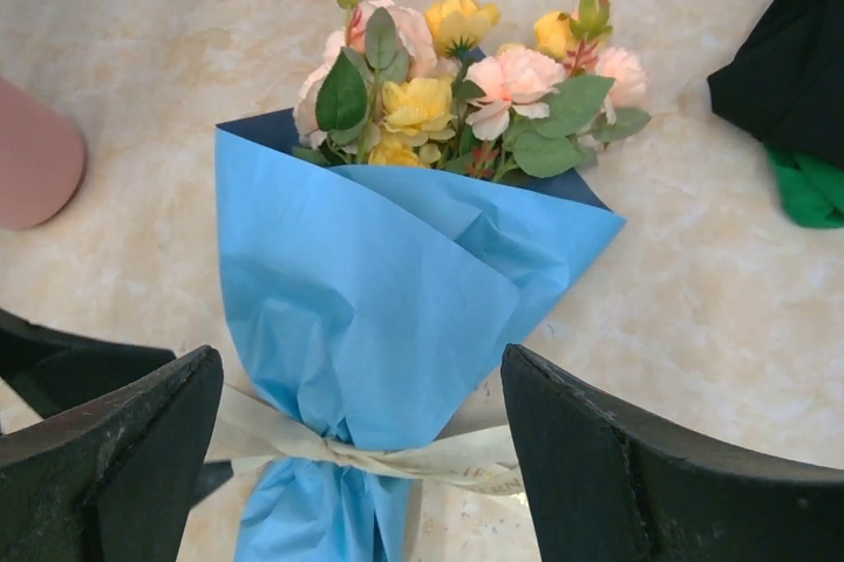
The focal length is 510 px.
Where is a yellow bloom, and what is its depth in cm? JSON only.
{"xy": [416, 100], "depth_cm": 34.0}
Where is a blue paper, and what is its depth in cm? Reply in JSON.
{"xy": [400, 268], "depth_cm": 29.5}
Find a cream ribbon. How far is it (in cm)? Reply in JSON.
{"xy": [468, 461], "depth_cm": 32.1}
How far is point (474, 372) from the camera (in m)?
0.306
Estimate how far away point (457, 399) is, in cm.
30.5
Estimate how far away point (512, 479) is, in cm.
32.4
